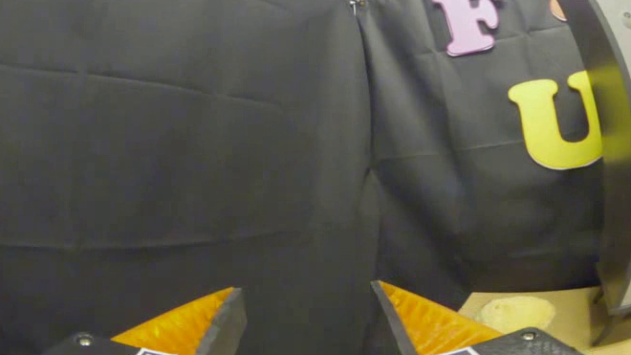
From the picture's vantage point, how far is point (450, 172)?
3.052ft

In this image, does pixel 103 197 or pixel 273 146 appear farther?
pixel 273 146

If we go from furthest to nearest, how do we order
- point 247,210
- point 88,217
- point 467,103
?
point 467,103, point 247,210, point 88,217

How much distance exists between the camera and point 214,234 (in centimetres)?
65.9

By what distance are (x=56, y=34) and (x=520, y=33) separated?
4.373 feet

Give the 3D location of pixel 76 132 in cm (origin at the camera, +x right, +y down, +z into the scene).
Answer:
(-45.9, -7.8, 45.0)

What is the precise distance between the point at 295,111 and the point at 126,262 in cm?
65.1

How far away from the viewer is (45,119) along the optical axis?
40.0cm

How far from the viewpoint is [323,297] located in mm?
880

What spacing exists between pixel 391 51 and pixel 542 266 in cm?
105.3

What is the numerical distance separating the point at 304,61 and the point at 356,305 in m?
0.96

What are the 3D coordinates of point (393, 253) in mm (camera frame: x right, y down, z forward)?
(280, 317, 1058)

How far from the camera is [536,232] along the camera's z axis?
0.75 m

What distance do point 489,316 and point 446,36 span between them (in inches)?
40.78

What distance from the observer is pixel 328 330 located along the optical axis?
2.886 feet

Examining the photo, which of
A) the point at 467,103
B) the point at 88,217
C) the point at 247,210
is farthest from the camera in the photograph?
the point at 467,103

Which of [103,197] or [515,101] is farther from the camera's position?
[515,101]

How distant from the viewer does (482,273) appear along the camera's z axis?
868 millimetres

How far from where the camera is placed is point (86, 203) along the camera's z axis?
1.516ft

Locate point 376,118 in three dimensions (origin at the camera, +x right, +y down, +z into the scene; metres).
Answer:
(0.228, -0.247, 1.103)

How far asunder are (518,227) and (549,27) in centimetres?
76.6

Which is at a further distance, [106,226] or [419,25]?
[419,25]

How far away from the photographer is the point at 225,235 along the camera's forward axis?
680mm
